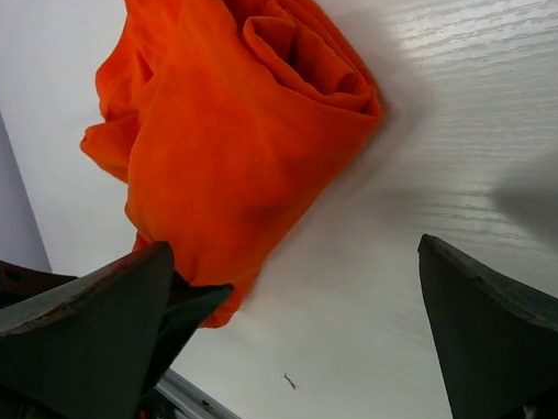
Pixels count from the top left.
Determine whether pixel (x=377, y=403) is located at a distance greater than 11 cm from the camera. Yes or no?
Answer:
Yes
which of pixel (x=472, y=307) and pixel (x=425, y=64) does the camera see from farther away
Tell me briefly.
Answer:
Pixel (x=425, y=64), it's more distant.
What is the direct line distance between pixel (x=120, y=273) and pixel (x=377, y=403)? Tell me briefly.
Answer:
About 18.3 cm apart.
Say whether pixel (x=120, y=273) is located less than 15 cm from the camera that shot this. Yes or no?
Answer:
Yes
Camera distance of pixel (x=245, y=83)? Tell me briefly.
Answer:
Close to 16.6 cm.
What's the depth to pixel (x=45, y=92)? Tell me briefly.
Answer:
49.5 cm, roughly.
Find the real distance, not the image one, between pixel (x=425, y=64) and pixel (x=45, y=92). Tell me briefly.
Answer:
I'd say 46.8 cm.
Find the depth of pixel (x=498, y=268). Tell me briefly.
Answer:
The depth is 16.1 cm.
